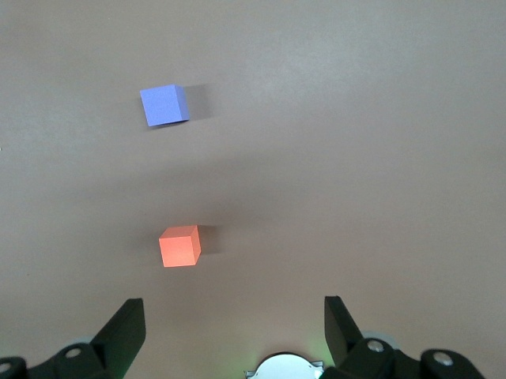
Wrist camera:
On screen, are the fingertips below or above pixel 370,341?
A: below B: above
B
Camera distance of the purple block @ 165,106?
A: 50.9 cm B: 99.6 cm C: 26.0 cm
A
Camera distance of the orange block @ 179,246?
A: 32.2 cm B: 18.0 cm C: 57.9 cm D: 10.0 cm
C
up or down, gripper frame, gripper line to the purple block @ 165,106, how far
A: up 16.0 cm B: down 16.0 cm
A
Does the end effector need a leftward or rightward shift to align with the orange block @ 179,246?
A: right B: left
B
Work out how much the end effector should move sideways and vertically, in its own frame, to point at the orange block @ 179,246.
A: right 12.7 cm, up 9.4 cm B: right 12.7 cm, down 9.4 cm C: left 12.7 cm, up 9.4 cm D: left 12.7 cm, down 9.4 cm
D
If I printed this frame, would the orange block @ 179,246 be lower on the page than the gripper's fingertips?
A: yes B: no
B
